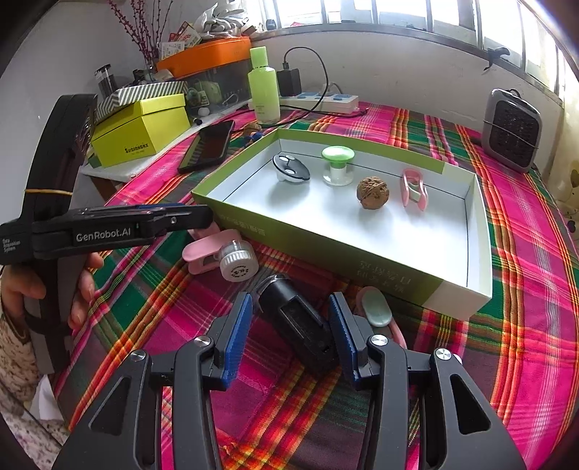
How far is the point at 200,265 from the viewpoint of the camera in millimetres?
162

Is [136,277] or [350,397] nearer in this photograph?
[350,397]

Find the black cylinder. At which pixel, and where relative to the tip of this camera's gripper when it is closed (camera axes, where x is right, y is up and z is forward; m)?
[300, 325], offset (0.006, -0.008, -0.015)

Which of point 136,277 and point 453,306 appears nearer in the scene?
point 453,306

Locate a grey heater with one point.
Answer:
[513,132]

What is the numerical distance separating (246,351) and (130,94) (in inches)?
19.23

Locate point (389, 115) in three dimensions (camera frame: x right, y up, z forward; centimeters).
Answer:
(20.5, 25.6, 36.3)

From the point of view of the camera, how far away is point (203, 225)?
170mm

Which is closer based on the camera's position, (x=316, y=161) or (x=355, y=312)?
(x=355, y=312)

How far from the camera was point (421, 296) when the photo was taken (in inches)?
4.64

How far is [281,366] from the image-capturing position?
0.387ft

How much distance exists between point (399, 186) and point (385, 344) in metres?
0.183

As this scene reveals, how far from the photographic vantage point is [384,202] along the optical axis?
17.8 centimetres

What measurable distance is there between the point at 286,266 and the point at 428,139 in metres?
0.321

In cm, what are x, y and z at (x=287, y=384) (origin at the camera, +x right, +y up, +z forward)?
(0.0, -8.1, 11.0)

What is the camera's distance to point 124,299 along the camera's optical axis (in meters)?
0.162

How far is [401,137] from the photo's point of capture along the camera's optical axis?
28.5cm

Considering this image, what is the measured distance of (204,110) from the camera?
513 millimetres

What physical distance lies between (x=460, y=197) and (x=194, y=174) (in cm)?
33.5
